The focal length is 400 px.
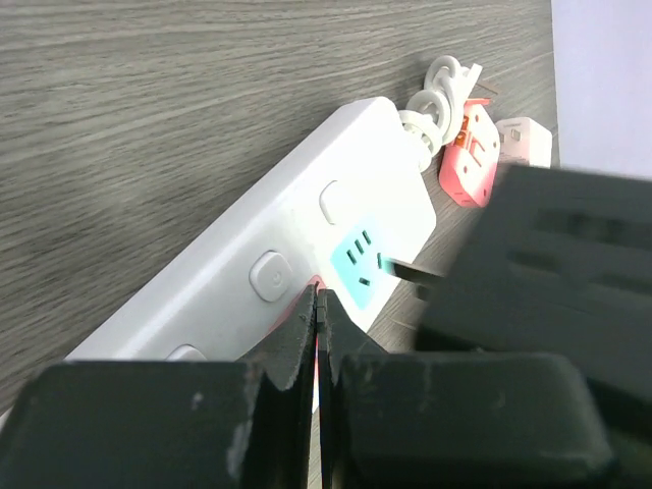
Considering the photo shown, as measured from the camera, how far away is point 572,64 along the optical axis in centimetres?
46.5

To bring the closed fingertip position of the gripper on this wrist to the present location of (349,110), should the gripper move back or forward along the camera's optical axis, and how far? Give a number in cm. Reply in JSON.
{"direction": "forward", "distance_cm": 3.1}

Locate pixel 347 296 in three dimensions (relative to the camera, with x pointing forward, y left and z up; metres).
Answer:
(0.170, -0.009, -0.021)

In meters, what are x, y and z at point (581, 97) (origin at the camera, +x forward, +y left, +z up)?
(0.475, -0.305, 0.179)

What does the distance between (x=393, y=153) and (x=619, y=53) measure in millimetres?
421

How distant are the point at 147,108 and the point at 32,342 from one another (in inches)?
3.19

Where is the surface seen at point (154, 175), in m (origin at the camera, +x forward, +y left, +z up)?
(0.137, 0.059, 0.024)

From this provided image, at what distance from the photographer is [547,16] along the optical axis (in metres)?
0.417

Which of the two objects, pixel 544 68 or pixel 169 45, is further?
pixel 544 68

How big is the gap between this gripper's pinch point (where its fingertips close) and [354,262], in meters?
0.029

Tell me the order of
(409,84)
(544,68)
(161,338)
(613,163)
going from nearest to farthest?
(161,338), (409,84), (544,68), (613,163)

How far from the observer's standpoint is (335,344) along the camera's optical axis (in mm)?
89

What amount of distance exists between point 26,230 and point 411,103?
0.200m

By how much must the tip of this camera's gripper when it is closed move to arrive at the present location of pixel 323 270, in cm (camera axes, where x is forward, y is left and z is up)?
(0.9, -0.2, 0.9)

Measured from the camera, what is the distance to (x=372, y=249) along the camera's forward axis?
18.0 cm

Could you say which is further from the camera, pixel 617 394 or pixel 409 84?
pixel 409 84

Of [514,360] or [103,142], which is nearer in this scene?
[514,360]

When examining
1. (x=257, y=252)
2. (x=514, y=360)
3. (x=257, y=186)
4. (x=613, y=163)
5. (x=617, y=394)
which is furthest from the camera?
(x=613, y=163)

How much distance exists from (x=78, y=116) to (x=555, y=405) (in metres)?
0.139

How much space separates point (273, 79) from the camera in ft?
0.559

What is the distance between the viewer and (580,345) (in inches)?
2.65

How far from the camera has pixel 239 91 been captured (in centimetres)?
15.9

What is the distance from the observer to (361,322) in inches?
6.92

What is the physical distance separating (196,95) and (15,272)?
0.082 metres

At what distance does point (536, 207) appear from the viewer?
0.086 m

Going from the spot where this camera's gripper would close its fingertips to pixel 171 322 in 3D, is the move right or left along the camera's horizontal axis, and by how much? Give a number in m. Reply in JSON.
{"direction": "left", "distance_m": 0.042}

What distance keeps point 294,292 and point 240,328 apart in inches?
0.99
